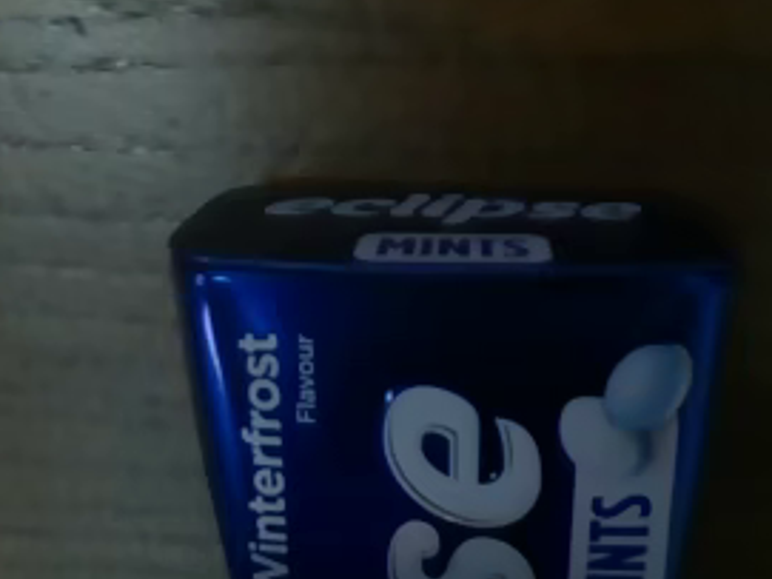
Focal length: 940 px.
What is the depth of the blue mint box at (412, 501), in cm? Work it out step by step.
True span ≈ 3.3 cm
Edges: (215, 501), (693, 501)
Apparent span = 693 − 215 = 478 px
Distance = focal length × true span / apparent span = 940 × 3.3 / 478 = 6.5 cm
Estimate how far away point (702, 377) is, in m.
0.061
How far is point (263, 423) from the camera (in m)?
0.062
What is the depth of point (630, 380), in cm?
6.0
